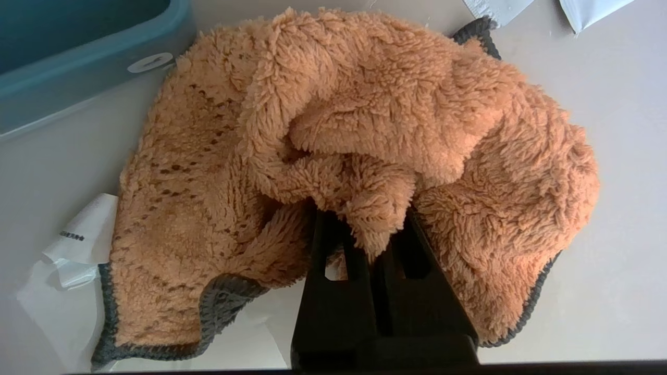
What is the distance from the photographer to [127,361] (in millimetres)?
191

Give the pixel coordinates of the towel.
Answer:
(365, 120)

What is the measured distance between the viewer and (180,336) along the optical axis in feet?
0.556
